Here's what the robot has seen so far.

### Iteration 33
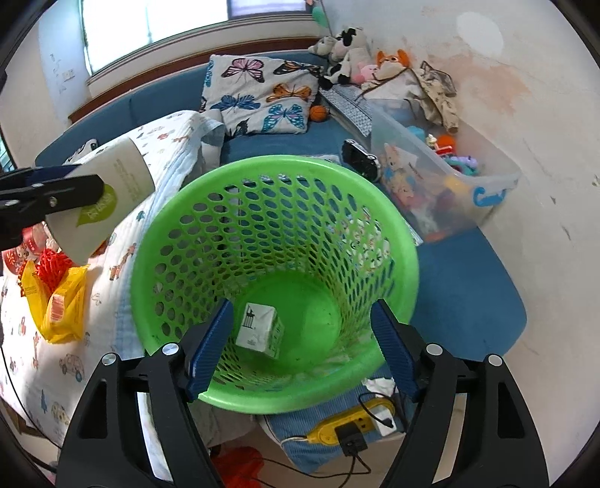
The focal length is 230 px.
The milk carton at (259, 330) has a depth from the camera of 0.285 meters.

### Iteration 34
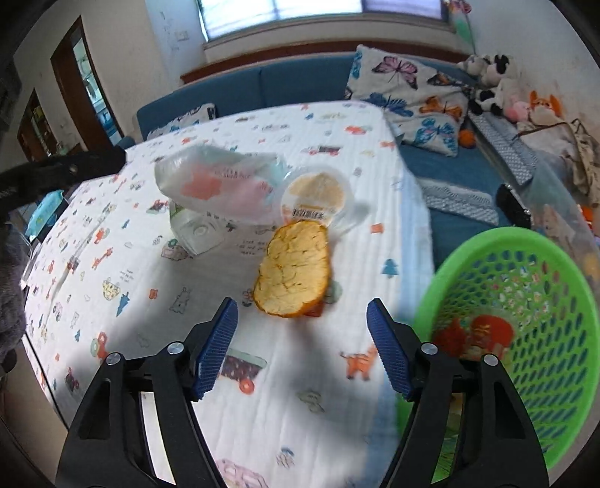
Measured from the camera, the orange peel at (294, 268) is 0.180 meters away.
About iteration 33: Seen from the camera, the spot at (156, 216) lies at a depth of 0.220 meters.

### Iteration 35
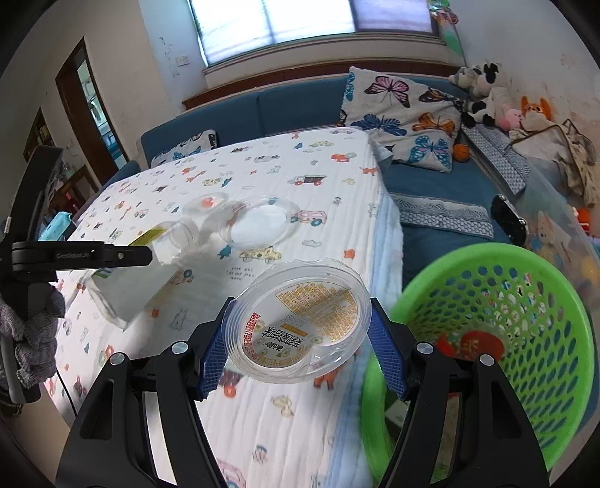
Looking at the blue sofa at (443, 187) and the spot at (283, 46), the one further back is the spot at (283, 46).
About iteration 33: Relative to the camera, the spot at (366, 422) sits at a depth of 0.305 meters.
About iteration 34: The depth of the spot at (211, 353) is 0.076 meters.
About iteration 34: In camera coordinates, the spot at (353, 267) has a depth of 0.182 meters.
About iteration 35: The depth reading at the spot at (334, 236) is 0.248 meters.
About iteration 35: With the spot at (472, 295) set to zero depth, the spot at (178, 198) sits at 0.184 meters.
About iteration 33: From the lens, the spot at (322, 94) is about 1.020 meters away.
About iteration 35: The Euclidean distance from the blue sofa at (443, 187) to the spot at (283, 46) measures 1.605 meters.
